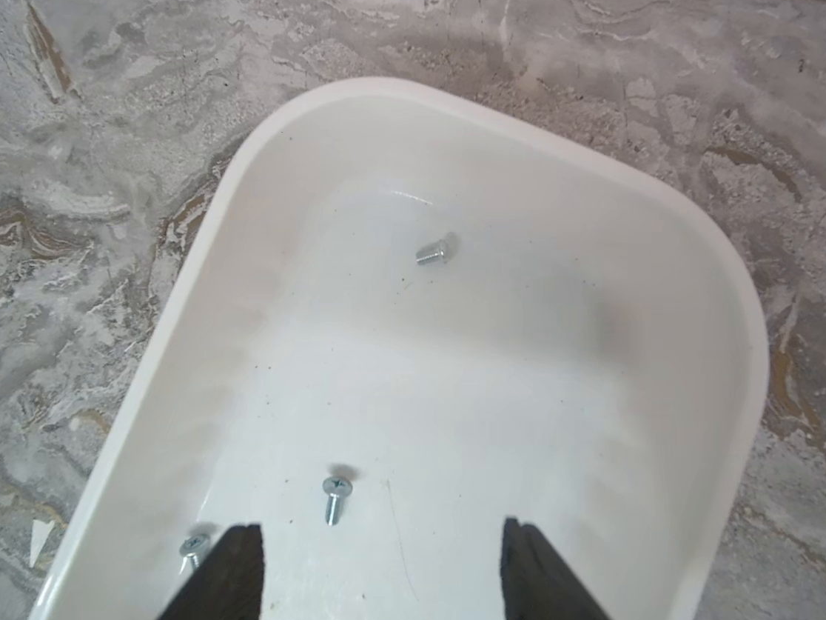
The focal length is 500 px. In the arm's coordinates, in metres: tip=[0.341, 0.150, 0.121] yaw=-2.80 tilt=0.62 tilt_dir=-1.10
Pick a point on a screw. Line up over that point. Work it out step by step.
Screw: pixel (337, 487)
Going straight down, the gripper lands at: (414, 443)
Gap right in the picture ~ -0.031 m
Gap up in the picture ~ -0.015 m
Picture right, in the arm's axes = (cos(yaw), sin(yaw)) = (cos(-2.80), sin(-2.80)) = (-0.942, -0.335)
Picture up, in the arm's axes = (-sin(yaw), cos(yaw)) = (0.335, -0.942)
Move = gap right * picture right + gap up * picture up = -0.031 * (-0.942, -0.335) + (-0.015) * (0.335, -0.942) = (0.024, 0.025) m
Goal = tip + move = (0.341, 0.150) + (0.024, 0.025) = (0.365, 0.175) m
Length of the move = sqrt(0.024**2 + 0.025**2) = 0.035 m
Lined up before the move (within 0.02 m)? 0.035 >= 0.02, so no
